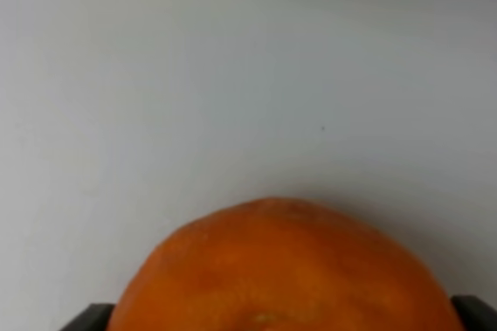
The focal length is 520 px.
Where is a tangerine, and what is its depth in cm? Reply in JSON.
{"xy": [284, 305], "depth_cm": 8.6}
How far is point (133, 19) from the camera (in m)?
0.148
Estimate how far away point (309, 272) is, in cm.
8.8
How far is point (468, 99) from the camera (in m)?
0.144
